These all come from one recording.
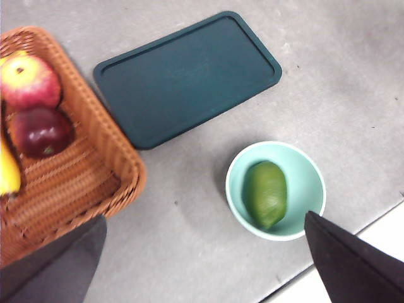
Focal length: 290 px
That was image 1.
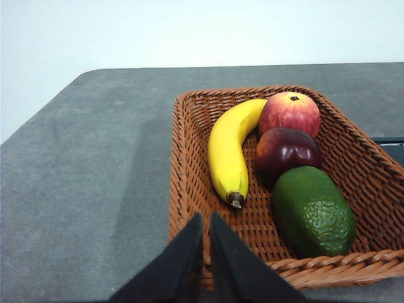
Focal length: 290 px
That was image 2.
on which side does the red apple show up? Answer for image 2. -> right
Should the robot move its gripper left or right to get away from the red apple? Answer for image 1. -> right
